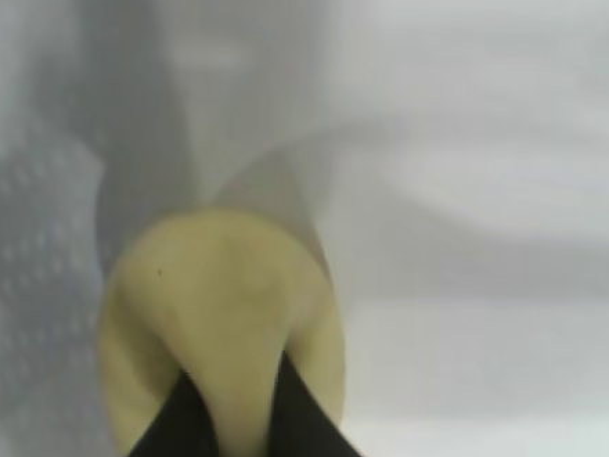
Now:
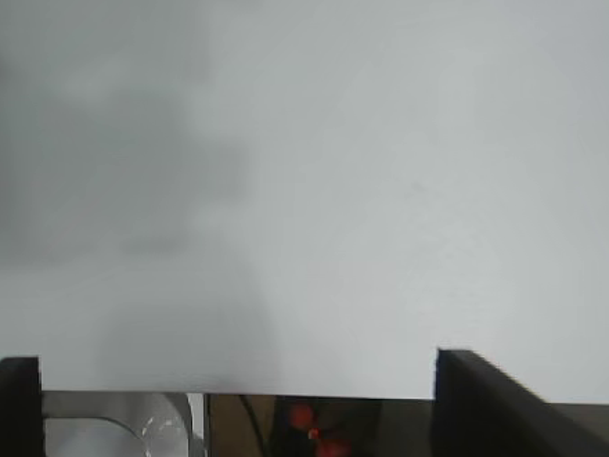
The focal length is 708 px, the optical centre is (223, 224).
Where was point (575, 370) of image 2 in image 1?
out of view
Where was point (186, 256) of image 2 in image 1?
out of view
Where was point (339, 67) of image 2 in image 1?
out of view
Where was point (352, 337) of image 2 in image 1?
out of view
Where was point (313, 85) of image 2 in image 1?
out of view
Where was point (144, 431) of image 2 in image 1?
out of view
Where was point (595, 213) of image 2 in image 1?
out of view
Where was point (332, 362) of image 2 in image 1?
out of view
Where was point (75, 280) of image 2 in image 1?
out of view
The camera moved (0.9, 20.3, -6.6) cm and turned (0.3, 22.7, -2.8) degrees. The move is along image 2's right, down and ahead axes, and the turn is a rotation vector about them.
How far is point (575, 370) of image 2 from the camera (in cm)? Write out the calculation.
In image 1: out of view, so can't triangulate
Depth by eye ~ 28.4 cm
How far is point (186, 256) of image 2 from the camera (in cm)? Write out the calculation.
In image 1: out of view, so can't triangulate
Depth by eye ~ 27.3 cm
